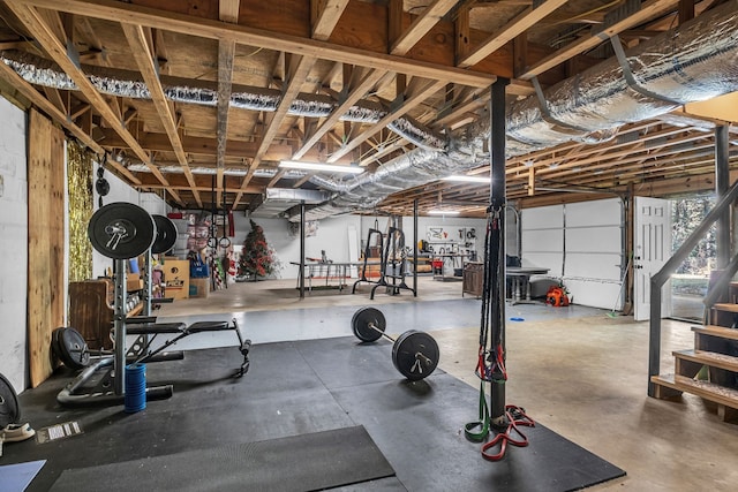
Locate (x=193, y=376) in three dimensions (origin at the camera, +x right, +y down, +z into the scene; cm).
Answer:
(-170, 126, 369)

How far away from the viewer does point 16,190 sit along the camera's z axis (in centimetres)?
311

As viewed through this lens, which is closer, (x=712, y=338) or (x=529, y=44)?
(x=529, y=44)

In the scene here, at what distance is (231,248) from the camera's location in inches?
467

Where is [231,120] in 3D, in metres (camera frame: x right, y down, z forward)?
(-1.70, -1.55, 4.71)

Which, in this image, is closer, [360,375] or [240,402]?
[240,402]

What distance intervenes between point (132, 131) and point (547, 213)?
8.80 meters

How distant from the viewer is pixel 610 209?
7.89m

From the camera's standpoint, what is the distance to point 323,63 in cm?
322

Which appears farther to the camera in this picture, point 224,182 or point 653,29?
point 224,182

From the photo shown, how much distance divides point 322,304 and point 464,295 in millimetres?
3525

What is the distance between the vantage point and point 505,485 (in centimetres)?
204

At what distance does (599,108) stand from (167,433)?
3580 mm

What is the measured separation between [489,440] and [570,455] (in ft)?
1.55

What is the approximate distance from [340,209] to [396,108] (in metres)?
5.66

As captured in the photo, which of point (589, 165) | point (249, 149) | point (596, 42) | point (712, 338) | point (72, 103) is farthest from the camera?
point (589, 165)

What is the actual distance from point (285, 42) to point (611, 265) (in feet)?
26.2

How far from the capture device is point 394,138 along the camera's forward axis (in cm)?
497

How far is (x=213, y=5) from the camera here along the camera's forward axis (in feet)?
6.59

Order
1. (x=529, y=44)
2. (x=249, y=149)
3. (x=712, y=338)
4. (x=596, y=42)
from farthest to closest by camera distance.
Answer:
1. (x=249, y=149)
2. (x=712, y=338)
3. (x=529, y=44)
4. (x=596, y=42)

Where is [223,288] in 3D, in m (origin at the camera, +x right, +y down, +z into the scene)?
(-4.13, 1.21, 10.82)

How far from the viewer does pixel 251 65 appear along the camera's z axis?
3.24 m

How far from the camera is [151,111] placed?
435 cm
